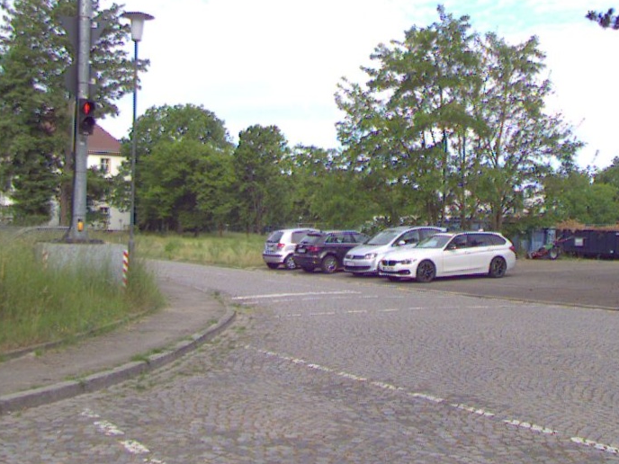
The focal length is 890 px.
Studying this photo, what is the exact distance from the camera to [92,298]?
13034 millimetres

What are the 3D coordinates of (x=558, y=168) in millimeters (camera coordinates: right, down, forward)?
(11796, -2907, 41934)

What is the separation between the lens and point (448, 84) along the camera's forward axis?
115 ft

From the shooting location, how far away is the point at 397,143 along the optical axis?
117ft

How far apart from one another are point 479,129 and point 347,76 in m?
6.36

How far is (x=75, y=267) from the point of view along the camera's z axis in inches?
543

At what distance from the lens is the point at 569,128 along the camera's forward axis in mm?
41727

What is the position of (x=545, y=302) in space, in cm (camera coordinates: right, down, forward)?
(462, 132, 1737)

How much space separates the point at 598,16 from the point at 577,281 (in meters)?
6.87

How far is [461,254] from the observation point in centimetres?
2716

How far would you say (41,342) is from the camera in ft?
34.3

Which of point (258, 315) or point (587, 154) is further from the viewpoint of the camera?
point (587, 154)

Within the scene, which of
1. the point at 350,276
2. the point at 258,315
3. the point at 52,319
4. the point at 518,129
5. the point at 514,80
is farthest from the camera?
the point at 518,129

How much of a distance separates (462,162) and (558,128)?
21.1 ft

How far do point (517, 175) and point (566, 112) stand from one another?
500 cm

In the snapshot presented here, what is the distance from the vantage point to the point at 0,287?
426 inches

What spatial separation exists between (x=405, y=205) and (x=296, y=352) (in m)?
25.2

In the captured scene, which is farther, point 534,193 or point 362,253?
point 534,193

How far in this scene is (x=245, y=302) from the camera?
1742 cm

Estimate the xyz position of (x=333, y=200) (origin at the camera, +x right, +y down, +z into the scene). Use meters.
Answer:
(1.05, -1.35, 38.60)

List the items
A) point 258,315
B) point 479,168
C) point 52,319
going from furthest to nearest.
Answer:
point 479,168, point 258,315, point 52,319

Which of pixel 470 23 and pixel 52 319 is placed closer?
pixel 52 319

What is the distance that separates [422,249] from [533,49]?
18.1m
